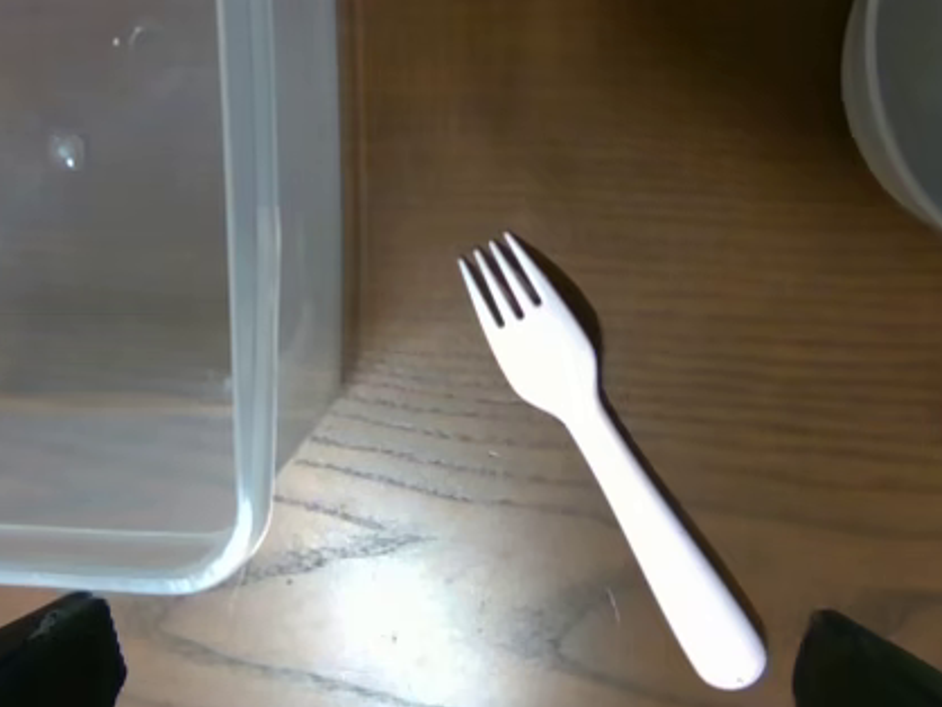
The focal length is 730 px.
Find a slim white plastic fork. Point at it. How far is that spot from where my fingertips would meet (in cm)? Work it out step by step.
Where the fingertips would meet: pixel (444, 663), depth ≈ 9.5 cm
Slim white plastic fork: pixel (539, 343), depth ≈ 21.3 cm
Ahead = object depth − fingertip depth = 21.3 − 9.5 = 11.8 cm
Right of the fingertips ≈ 2.7 cm
Down from the fingertips ≈ -5.0 cm
Distance = √(ahead² + right² + down²) = √(11.8² + 2.7² + (-5.0)²) = 13.1 cm
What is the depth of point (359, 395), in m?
0.230
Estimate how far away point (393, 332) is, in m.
0.224
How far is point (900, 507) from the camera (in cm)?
21.6
